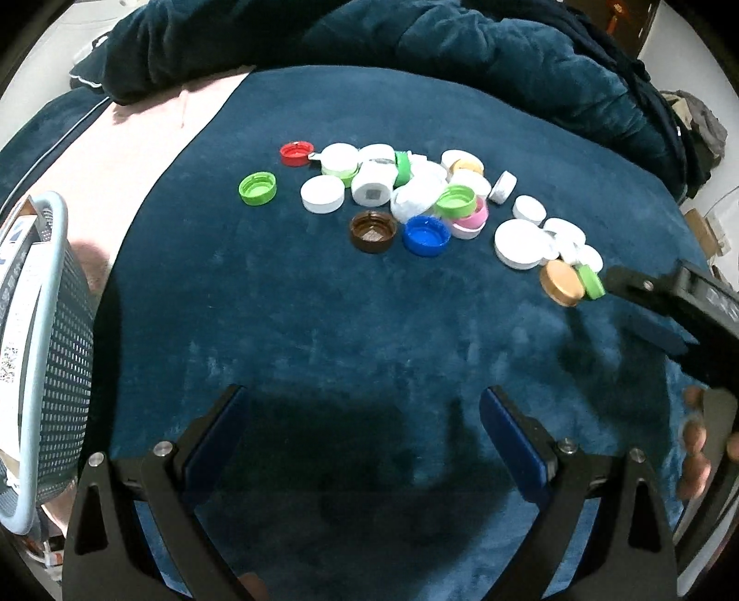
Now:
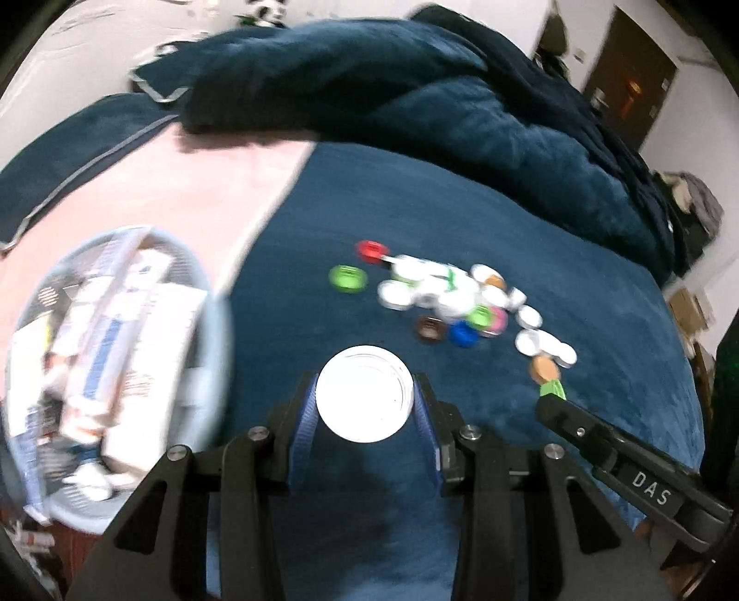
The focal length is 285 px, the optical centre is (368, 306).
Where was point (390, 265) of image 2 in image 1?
[321, 163]
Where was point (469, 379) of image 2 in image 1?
[444, 299]
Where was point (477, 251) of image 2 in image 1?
[445, 140]
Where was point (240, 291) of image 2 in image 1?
[132, 236]
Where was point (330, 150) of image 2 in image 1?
[266, 76]
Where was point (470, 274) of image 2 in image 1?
[437, 161]
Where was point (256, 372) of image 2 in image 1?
[142, 328]
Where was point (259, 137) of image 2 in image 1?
[192, 85]
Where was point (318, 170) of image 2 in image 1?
[247, 94]
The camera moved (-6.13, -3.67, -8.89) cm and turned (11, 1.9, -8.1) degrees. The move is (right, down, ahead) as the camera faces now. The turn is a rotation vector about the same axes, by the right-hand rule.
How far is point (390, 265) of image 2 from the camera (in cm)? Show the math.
Match in image 1: (321, 163)
Lens distortion: too large to triangulate
Depth by eye ~ 33.3 cm
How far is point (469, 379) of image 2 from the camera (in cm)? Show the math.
Match in image 1: (444, 299)
Lens distortion: too large to triangulate
Depth by eye ~ 26.7 cm
